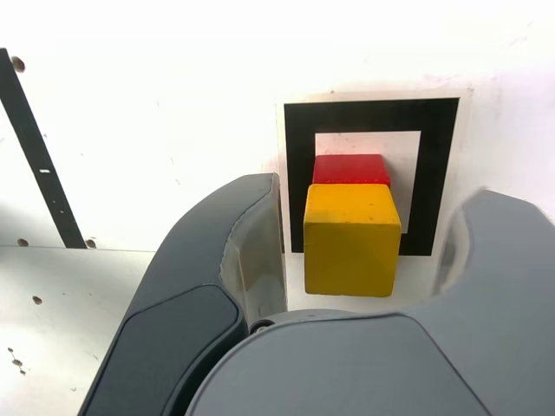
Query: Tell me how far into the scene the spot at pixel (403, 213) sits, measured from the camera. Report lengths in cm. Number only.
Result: 22.2
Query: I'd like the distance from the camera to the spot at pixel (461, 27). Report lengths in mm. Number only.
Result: 169
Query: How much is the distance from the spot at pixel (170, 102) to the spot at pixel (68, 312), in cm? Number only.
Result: 23.7
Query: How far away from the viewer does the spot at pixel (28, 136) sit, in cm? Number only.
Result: 23.5
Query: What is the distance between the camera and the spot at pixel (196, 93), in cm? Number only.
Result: 20.4
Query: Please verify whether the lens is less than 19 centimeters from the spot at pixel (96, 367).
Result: no
